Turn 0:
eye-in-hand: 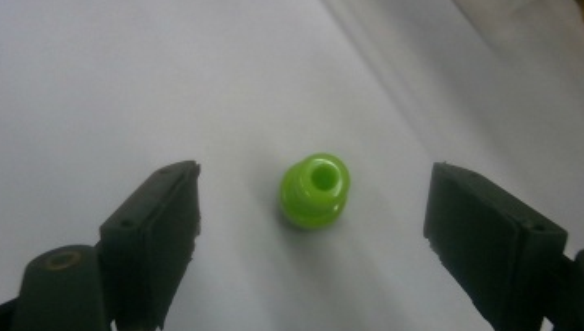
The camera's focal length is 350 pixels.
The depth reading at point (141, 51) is 157 millimeters.
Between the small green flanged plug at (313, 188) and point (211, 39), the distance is 94 millimeters.
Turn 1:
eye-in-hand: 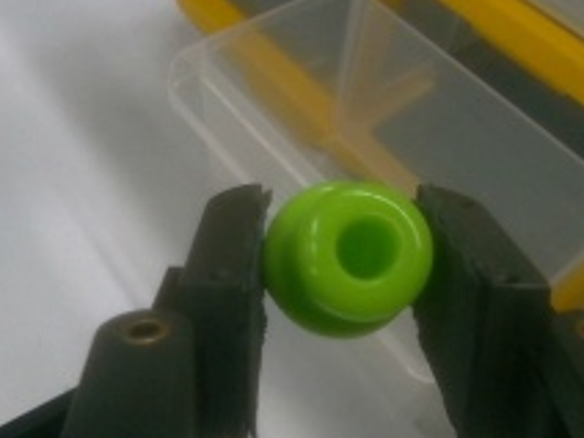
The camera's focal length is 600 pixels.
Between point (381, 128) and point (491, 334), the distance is 181 millimeters.
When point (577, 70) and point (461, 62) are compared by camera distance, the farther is point (461, 62).
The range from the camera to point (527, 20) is 178 millimeters.
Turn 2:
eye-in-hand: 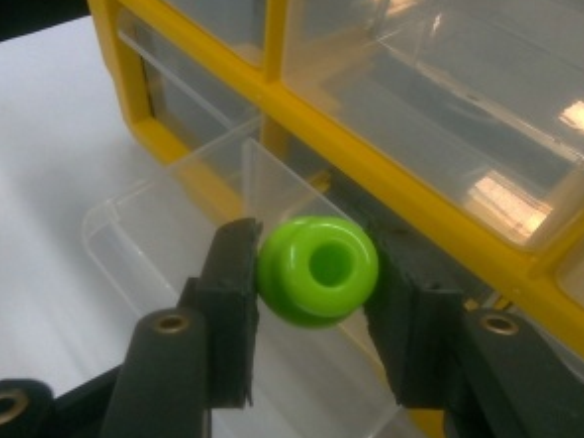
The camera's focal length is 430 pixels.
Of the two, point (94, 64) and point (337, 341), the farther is point (94, 64).
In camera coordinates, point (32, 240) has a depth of 257 millimeters.
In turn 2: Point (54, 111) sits 327 millimeters from the camera.
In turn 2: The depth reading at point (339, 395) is 222 millimeters.
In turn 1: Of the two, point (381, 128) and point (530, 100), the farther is point (381, 128).
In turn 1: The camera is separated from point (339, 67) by 233 millimeters.
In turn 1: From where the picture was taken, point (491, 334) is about 69 millimeters away.
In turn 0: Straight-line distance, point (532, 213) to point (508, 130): 108 millimeters.
